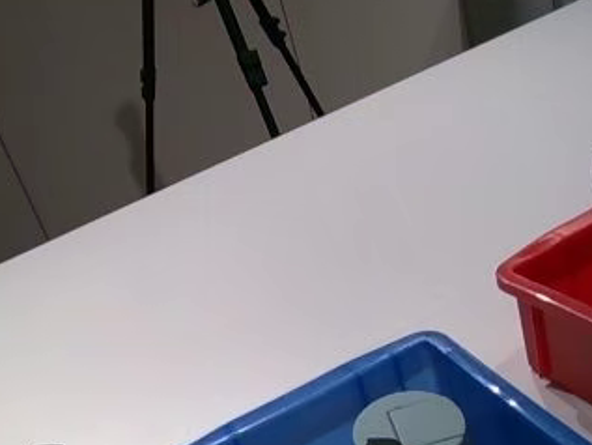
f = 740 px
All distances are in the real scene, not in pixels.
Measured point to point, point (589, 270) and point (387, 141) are 442mm apart.
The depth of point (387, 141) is 889mm.
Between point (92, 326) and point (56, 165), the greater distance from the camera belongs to point (56, 165).
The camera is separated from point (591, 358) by 405mm.
